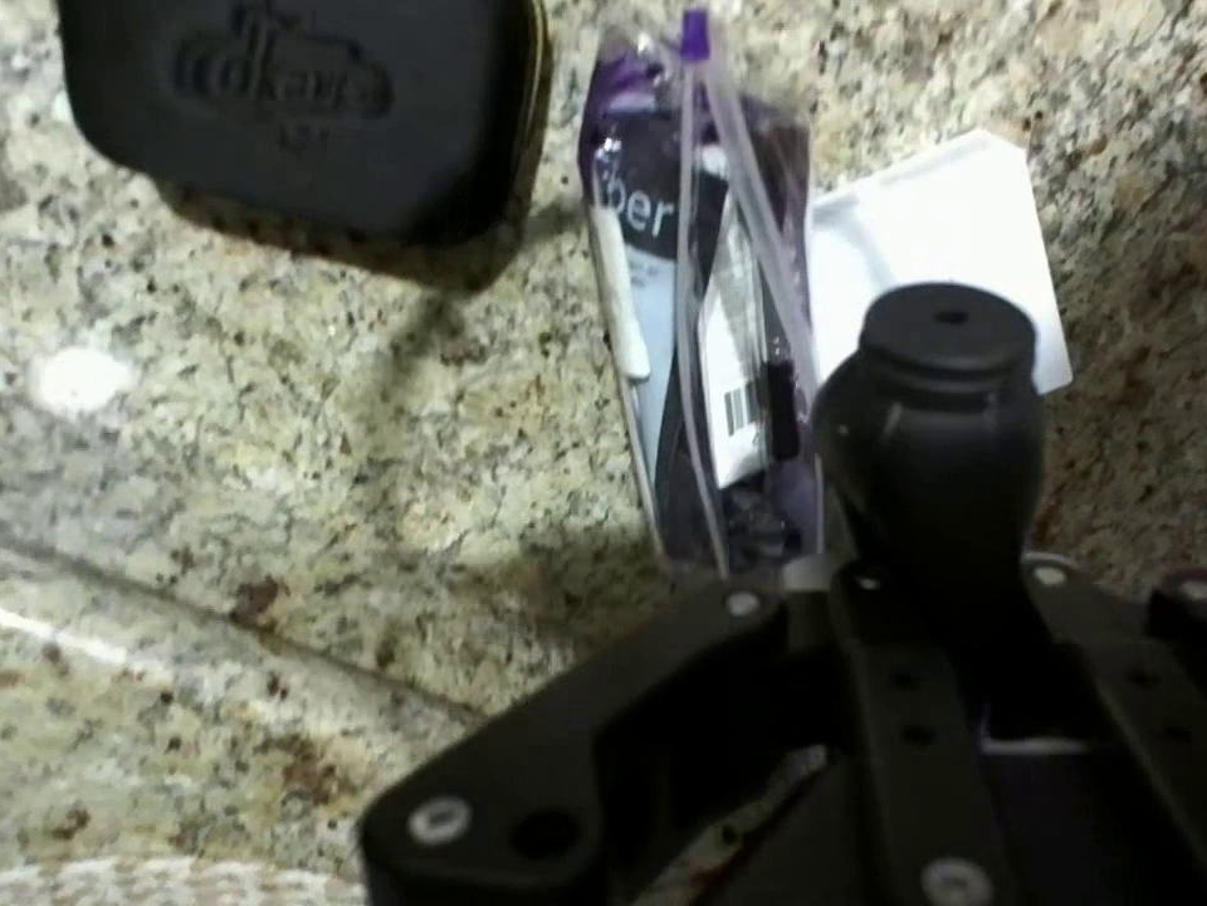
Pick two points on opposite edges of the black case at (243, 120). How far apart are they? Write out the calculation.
Actual size ≈ 13.7 cm
Edges: (76, 120), (529, 120)
Size in the image = 529 − 76 = 453 px
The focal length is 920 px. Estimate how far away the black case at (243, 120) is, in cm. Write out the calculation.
Distance = focal length × actual size ÷ size in the image = 920 × 13.7 ÷ 453 = 27.8 cm
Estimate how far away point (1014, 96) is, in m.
0.36
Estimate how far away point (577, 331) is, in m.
0.39
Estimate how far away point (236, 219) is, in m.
0.35
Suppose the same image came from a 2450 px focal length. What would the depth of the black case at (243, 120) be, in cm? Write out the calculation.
Distance = focal length × actual size ÷ size in the image = 2450 × 13.7 ÷ 453 = 74.1 cm
